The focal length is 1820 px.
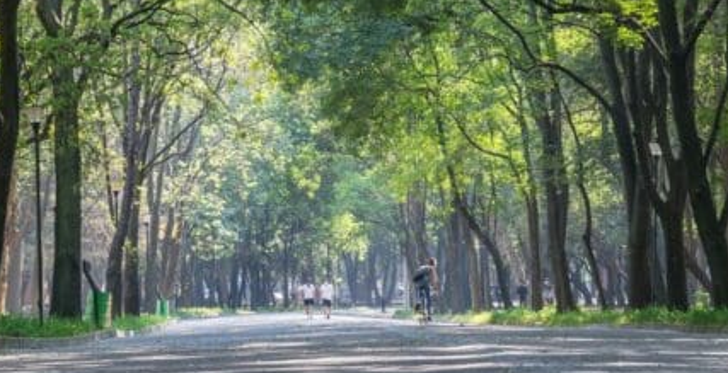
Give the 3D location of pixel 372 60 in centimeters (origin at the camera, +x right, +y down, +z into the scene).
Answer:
(21, -314, 4534)

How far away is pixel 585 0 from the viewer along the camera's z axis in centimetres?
3453

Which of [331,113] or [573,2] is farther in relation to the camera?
[331,113]

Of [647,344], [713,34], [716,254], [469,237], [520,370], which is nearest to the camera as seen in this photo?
[520,370]

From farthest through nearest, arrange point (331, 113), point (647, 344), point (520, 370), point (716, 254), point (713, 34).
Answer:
point (331, 113) → point (713, 34) → point (716, 254) → point (647, 344) → point (520, 370)

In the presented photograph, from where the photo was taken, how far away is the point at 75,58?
104 feet

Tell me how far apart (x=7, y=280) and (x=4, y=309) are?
173 inches

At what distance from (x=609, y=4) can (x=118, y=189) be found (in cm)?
2492

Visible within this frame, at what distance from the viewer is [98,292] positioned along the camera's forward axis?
4115 centimetres

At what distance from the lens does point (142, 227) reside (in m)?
77.9

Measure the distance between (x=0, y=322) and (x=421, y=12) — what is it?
14.9 m

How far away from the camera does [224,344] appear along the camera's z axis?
1041 inches

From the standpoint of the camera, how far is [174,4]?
39180mm

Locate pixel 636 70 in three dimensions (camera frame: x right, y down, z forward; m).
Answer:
(5.34, -2.28, 35.95)

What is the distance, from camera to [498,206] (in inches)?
2378

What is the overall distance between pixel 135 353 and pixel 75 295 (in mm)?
16633

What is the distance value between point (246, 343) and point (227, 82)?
21738mm

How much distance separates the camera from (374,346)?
71.6 feet

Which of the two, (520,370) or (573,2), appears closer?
(520,370)

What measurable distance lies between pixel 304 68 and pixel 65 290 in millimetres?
8669

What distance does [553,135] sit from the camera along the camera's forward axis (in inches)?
1811

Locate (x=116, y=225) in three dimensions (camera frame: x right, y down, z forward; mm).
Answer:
(-6817, 1085, 50077)

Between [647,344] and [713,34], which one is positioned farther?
[713,34]
